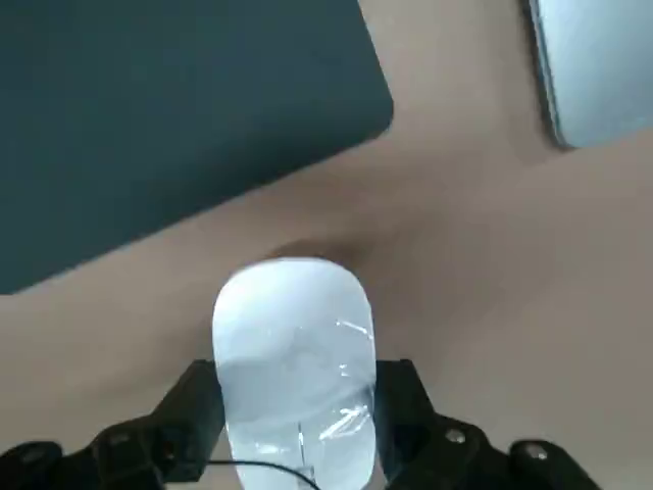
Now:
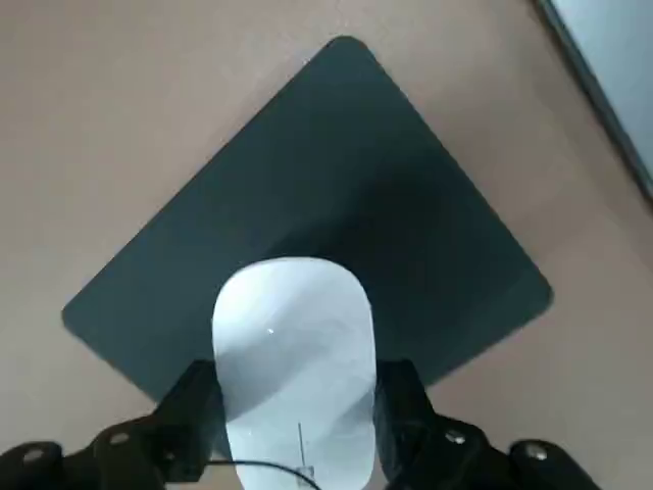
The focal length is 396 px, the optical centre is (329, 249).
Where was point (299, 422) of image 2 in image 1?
moved
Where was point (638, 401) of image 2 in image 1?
[460, 296]
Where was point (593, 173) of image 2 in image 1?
out of view
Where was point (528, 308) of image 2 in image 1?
[361, 126]
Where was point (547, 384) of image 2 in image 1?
[365, 243]
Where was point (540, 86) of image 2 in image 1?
out of view
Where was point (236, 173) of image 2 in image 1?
out of view
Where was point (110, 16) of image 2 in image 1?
out of view
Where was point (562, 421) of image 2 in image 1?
[373, 300]
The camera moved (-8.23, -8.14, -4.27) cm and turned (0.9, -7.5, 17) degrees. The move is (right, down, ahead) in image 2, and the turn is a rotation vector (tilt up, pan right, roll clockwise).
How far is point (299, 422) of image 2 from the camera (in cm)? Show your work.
Same point in image 1: it moved, so can't triangulate
Estimated depth ~ 13.4 cm
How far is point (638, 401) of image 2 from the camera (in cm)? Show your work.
Same point in image 1: (460, 296)
Lens distortion: small
Without the rotation = (460, 296) rotated by (-0.9, 7.5, -17) degrees = (530, 254)
Disparity in y = 254 - 401 = -147 px
Pixels from centre = 254 - 249 = 5 px
Depth = (focal length * move down - pixels from centre * move ahead) / disparity = (396 * (-8.14) - 5 * (-4.27)) / (-147) = (-3223.44 - (-21.35)) / (-147) = -3202.09 / (-147) = 21.8 cm
